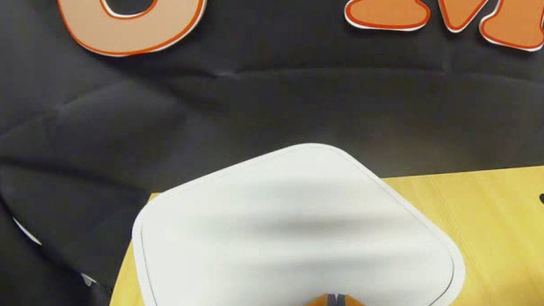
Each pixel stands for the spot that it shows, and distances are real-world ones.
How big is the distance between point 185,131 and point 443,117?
19.12 inches

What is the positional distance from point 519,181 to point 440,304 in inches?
27.42

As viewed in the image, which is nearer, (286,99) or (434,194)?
(286,99)

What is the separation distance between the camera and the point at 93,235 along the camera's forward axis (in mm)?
681

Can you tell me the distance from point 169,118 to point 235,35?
0.703 feet

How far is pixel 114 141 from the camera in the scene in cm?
52.9

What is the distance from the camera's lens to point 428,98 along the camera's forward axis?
44.3 cm

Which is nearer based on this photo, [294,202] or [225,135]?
[294,202]

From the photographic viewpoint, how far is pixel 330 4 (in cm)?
33.5

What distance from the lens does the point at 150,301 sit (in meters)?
0.16

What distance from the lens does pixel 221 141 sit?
21.46 inches

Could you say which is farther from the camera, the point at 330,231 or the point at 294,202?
the point at 294,202

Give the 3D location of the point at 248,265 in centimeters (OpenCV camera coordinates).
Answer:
(-1.9, 8.8, 18.9)

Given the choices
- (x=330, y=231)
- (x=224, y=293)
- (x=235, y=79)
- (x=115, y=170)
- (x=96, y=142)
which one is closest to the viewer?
(x=224, y=293)

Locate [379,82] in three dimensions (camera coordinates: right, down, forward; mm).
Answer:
(164, -130, 426)

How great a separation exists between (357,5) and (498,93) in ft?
1.10

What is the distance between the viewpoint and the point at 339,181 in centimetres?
25.8

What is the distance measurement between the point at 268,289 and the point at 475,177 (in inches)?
26.86

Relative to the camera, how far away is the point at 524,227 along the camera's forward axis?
1.454 ft

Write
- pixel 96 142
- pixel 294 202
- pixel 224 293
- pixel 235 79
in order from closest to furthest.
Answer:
pixel 224 293, pixel 294 202, pixel 235 79, pixel 96 142

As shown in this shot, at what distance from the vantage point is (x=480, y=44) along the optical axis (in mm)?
348

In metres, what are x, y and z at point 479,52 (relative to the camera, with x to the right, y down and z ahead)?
(0.319, -0.203, 0.358)

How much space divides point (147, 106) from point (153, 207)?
310 mm
